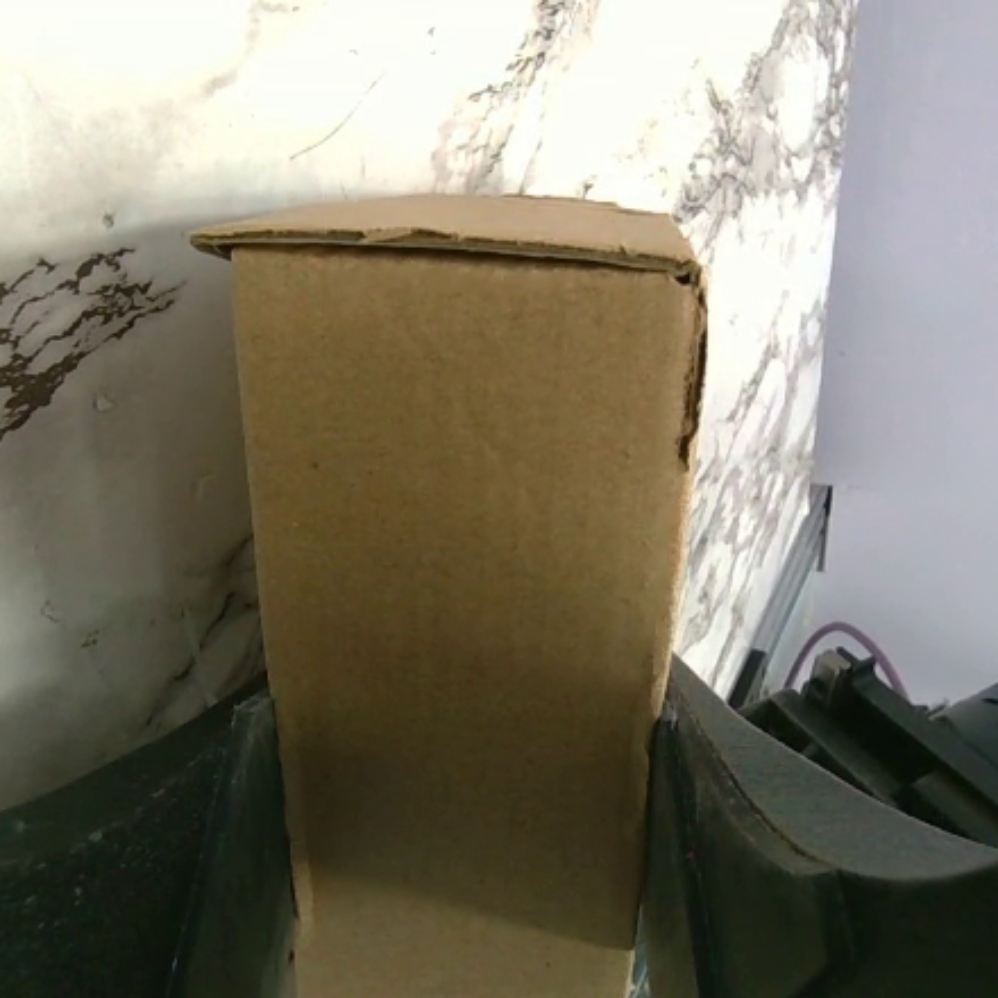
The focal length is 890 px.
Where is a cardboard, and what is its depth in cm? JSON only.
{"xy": [470, 368], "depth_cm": 9.6}
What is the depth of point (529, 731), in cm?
11.2
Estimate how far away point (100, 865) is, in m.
0.068
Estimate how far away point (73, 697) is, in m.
0.126
